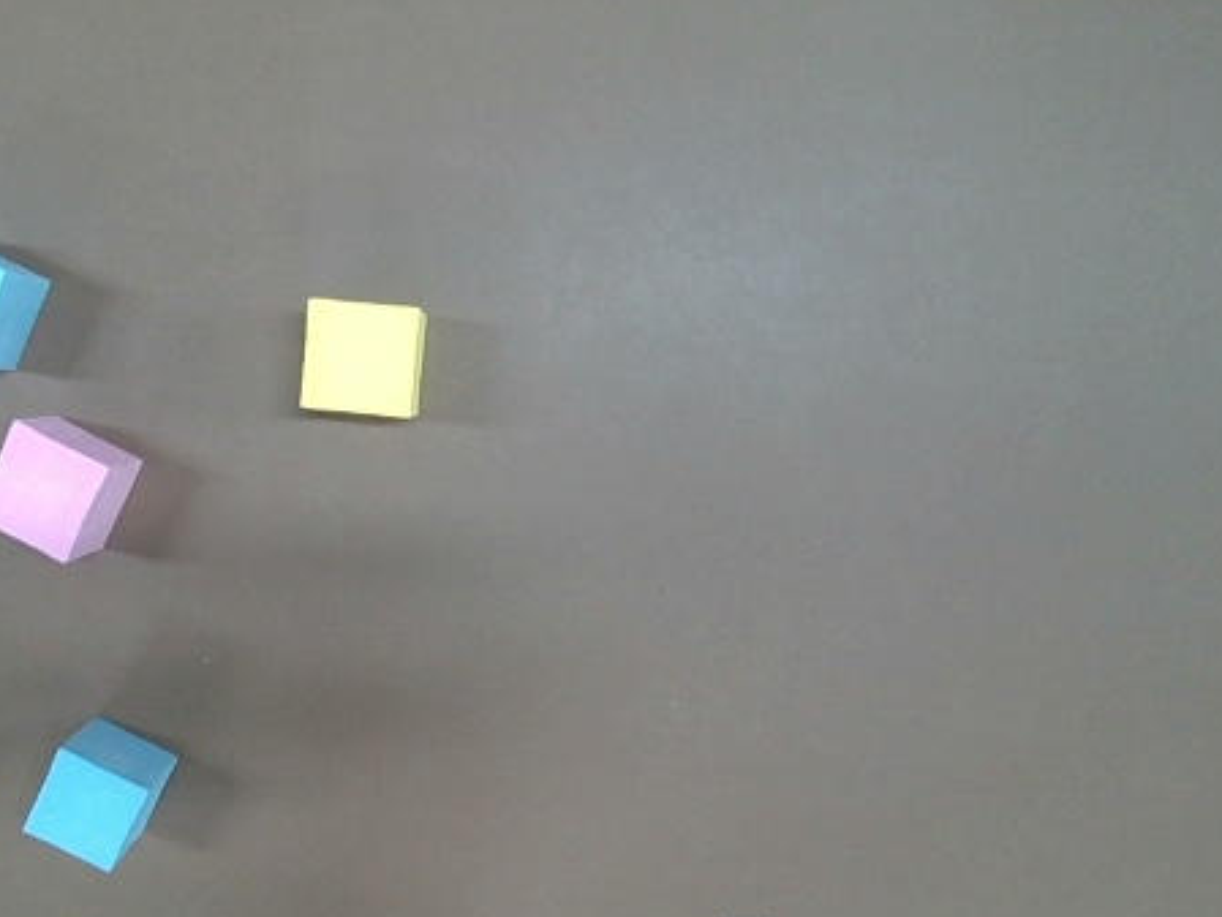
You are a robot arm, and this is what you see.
The yellow block at x=360, y=346 less wide than 100 millimetres?

Yes

How far from the camera would you say the yellow block at x=360, y=346 is? In mm, please.

577

